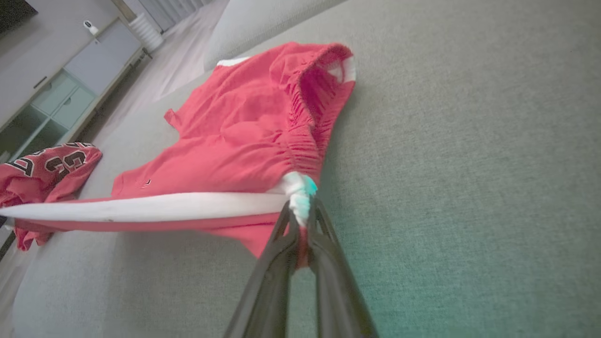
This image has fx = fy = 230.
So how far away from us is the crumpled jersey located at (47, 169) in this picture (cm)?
Approximately 39.3 cm
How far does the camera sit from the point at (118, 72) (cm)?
Approximately 226.3 cm
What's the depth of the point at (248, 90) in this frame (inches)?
Approximately 9.5 in
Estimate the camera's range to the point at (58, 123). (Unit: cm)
Approximately 172.0 cm
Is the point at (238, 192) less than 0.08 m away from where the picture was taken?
Nope
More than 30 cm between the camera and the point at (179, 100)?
Yep
